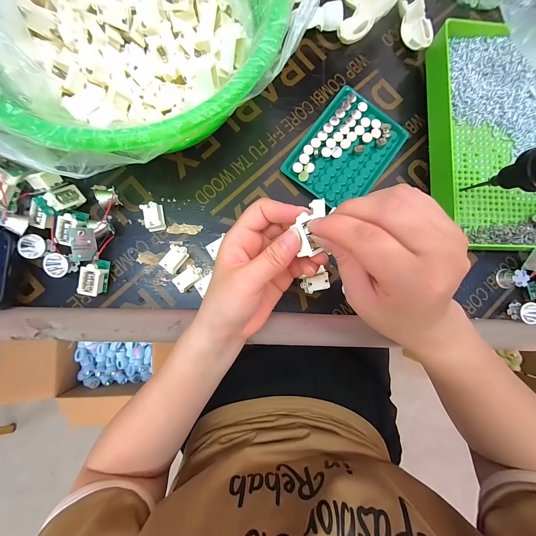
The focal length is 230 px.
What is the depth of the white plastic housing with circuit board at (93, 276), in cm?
23.1
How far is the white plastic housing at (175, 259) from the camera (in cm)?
24.2
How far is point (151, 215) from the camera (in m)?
0.235
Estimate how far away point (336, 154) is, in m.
0.262
